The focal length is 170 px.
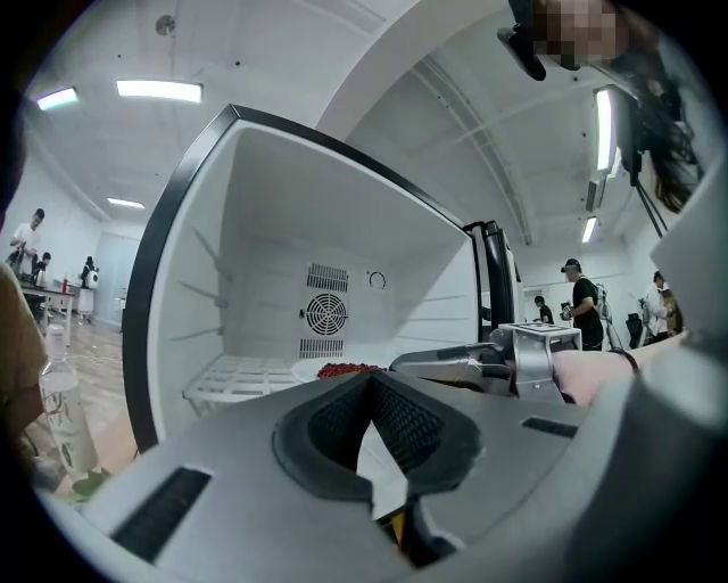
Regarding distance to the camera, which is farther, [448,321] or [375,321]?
[375,321]

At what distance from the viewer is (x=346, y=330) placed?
34.9 centimetres

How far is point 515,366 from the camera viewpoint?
10.7cm

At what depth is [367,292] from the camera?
1.284 feet

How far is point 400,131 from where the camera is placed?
6.217 ft

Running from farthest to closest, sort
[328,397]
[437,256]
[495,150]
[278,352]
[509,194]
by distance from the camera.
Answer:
[509,194], [495,150], [437,256], [278,352], [328,397]

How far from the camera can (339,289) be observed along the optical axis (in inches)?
13.93

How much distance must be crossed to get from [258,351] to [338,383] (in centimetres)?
24.3

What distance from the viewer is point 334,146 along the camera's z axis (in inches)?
5.72

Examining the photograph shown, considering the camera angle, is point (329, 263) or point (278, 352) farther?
point (329, 263)

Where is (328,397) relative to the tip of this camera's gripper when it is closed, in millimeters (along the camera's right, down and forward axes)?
(-26, -3, -38)

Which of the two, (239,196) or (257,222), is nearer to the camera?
(239,196)

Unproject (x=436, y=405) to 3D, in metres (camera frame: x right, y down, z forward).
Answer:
(0.030, 0.050, 0.063)

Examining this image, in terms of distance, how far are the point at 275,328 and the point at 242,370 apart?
10.7 cm

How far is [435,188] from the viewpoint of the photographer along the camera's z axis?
2.831m

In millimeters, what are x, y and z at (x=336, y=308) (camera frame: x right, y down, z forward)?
(-59, 36, 339)

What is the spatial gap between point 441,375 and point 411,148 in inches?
120.70

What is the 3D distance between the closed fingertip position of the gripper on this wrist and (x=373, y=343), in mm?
281

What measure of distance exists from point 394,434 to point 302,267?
30.4 centimetres

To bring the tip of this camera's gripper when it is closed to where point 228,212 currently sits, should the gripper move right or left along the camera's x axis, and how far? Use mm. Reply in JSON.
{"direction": "left", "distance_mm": 157}

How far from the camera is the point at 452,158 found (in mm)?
2171

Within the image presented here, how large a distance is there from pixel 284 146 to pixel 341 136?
3.842 ft

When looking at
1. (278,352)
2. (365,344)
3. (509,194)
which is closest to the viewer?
(278,352)

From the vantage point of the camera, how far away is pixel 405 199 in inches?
7.87

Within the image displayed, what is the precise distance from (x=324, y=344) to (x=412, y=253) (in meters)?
0.257

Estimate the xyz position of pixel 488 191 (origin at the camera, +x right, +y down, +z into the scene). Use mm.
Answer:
(2361, -1891, 2626)

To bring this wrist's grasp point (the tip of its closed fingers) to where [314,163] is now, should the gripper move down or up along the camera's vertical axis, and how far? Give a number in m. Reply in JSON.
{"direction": "up", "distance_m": 0.183}
